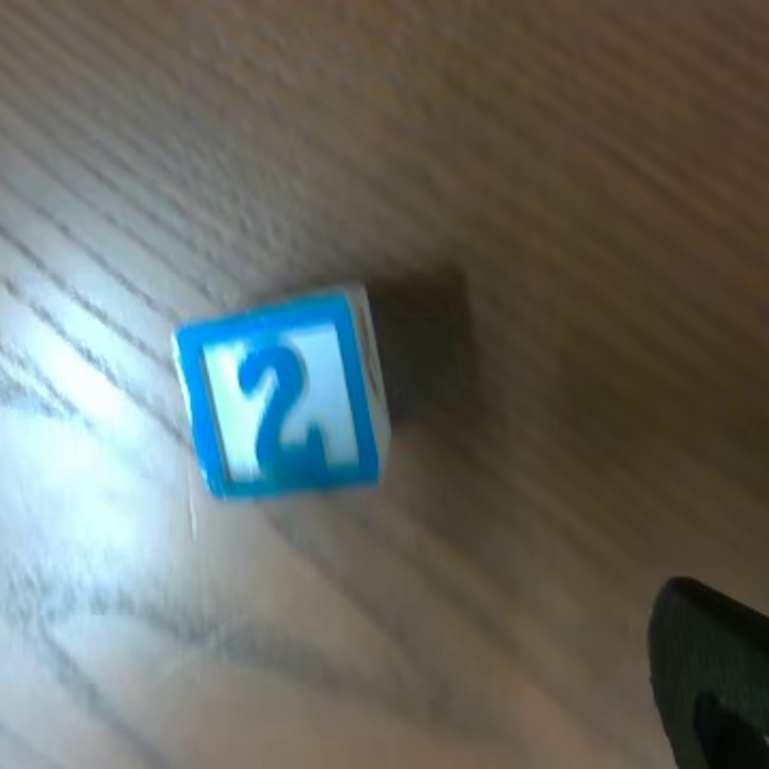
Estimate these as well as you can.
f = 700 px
Can you tell me how I should move the hand, sideways, vertically and forward or back, to get to the block located at (278, 366)? Use centimetres. A rough figure will do. Say it as you would aloud.
Left zero centimetres / up three centimetres / forward three centimetres
